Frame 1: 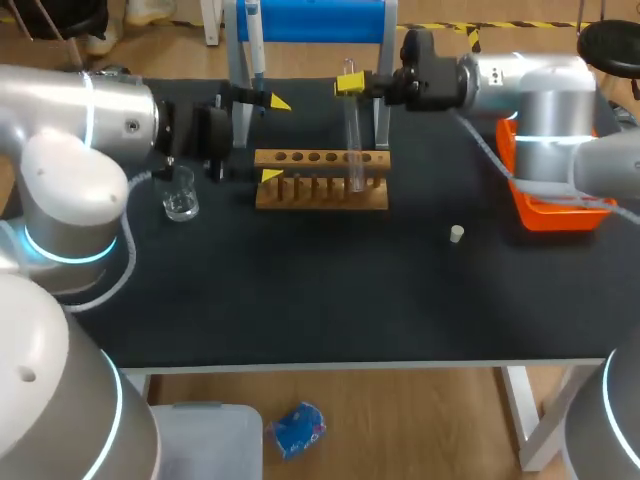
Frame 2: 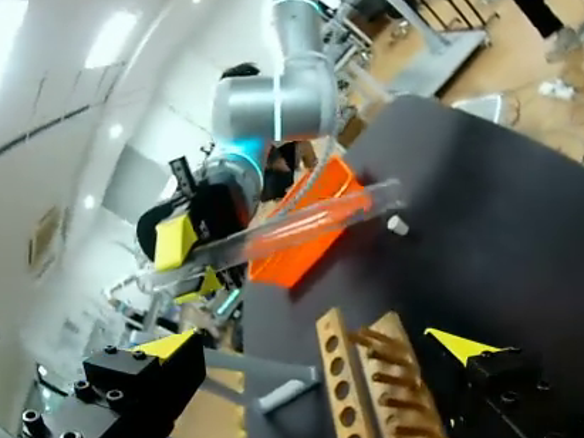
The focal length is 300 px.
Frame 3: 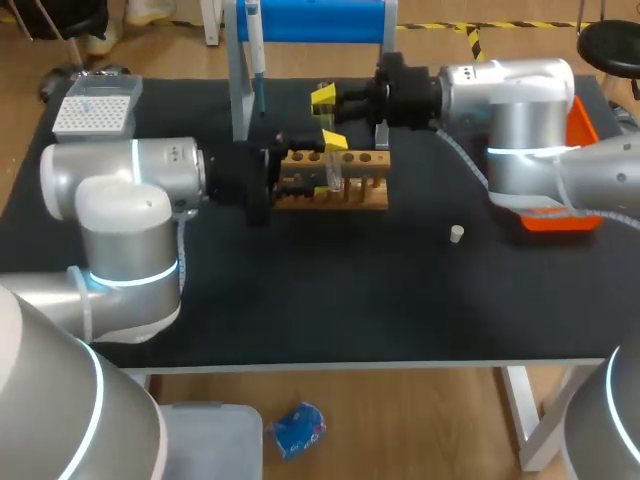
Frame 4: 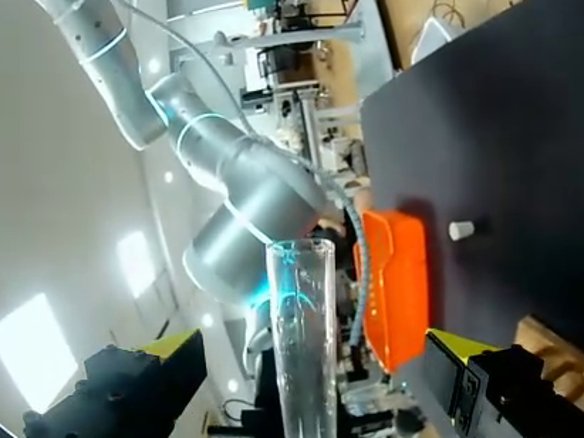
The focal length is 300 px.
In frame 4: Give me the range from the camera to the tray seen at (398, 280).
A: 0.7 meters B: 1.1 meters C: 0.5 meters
C
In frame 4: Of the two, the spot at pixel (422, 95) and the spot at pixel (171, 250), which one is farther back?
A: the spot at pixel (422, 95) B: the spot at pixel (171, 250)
B
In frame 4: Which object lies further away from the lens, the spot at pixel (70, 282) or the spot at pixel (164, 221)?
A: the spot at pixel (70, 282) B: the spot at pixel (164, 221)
B
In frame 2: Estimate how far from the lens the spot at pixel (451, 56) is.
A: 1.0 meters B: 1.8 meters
B
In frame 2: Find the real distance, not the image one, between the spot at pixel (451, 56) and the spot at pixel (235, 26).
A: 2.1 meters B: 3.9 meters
B
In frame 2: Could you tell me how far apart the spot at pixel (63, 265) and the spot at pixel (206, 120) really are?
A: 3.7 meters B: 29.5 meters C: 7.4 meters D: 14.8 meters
A
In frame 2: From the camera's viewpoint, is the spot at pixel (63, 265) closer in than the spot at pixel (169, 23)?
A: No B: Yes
A
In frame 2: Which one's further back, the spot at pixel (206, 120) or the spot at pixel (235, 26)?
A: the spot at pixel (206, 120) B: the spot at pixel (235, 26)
A
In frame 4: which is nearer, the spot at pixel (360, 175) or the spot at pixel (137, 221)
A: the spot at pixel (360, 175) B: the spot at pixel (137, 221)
A
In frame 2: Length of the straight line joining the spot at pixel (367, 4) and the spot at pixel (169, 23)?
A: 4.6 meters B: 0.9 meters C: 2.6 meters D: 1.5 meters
C
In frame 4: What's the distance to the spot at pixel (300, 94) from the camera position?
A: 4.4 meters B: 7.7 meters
A
